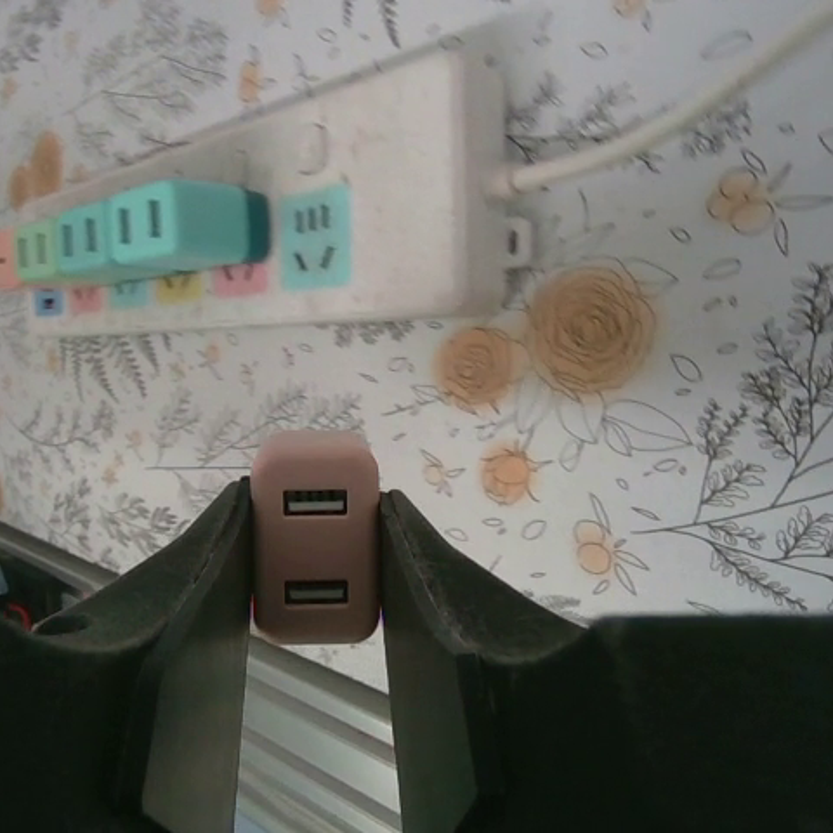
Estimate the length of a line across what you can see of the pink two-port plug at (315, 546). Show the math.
Real size ≈ 4.2 cm
Edge pixels: (314, 430), (317, 644)
Apparent size = √((317 − 314)² + (644 − 430)²) = 214 px
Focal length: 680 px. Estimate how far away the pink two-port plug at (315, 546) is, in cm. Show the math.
Distance from the camera = focal length × real size ÷ apparent size = 680 × 4.2 ÷ 214 = 13.3 cm
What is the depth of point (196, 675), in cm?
7.0
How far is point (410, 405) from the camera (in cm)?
25.8
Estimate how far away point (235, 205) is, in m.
0.241
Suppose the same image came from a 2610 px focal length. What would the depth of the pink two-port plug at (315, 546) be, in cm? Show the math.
Distance from the camera = focal length × real size ÷ apparent size = 2610 × 4.2 ÷ 214 = 51.2 cm
